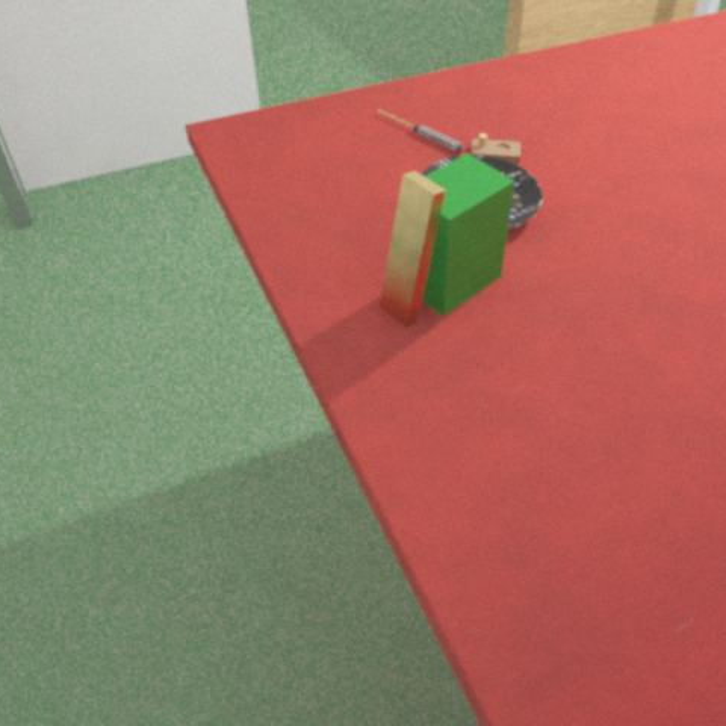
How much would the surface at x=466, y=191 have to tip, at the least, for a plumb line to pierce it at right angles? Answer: about 0 degrees
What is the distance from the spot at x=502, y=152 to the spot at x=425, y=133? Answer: about 10.7 cm
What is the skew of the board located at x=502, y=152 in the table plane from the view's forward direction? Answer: about 82 degrees
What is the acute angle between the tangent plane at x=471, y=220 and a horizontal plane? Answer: about 90 degrees
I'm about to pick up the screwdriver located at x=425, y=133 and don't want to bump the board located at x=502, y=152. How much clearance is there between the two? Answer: about 1.1 cm
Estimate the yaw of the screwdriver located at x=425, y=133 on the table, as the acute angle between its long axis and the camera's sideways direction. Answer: about 41 degrees
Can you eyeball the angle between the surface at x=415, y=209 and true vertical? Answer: about 12 degrees
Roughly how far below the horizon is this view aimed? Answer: about 48 degrees
